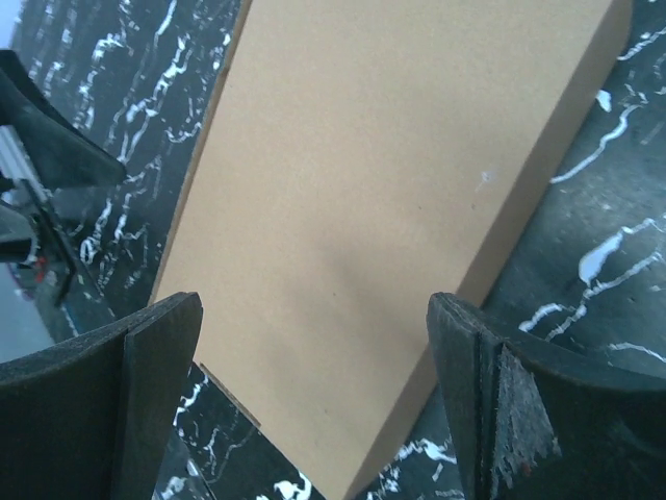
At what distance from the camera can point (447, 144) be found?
0.564ft

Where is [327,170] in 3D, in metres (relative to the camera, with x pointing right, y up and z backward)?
(-0.003, 0.042, -0.206)

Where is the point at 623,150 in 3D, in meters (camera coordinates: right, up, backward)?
(0.136, 0.048, -0.190)

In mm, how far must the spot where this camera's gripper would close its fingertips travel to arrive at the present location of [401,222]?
60

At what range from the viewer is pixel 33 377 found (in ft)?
0.23

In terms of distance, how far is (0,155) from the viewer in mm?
615

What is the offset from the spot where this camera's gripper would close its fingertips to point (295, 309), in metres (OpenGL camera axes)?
(-0.012, -0.013, -0.069)

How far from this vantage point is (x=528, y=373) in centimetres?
7.8

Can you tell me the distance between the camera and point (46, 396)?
6.8 centimetres

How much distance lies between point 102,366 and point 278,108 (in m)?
0.17

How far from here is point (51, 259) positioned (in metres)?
0.51

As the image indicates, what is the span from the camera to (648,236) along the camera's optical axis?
18.5cm

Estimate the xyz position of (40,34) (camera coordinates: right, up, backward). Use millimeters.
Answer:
(-394, 293, -544)

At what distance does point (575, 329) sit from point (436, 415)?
9.2 cm

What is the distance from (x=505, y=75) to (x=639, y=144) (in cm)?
8.1

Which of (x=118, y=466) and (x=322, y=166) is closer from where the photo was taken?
(x=118, y=466)

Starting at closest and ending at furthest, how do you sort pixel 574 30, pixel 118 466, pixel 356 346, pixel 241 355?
pixel 118 466 → pixel 574 30 → pixel 356 346 → pixel 241 355

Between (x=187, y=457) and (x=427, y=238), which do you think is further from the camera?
(x=187, y=457)

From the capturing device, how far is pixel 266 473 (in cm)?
31.6

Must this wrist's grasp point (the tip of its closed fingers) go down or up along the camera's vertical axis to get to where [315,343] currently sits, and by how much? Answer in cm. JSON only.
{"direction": "down", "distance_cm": 2.9}

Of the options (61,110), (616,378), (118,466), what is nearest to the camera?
(616,378)

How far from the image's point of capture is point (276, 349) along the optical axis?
225mm

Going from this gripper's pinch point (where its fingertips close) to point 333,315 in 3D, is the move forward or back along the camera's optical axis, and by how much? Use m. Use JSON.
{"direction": "forward", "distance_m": 0.055}

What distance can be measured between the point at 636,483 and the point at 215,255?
0.750ft

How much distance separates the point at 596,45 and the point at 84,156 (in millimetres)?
321

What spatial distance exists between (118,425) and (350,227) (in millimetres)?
131

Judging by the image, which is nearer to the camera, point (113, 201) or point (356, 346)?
point (356, 346)
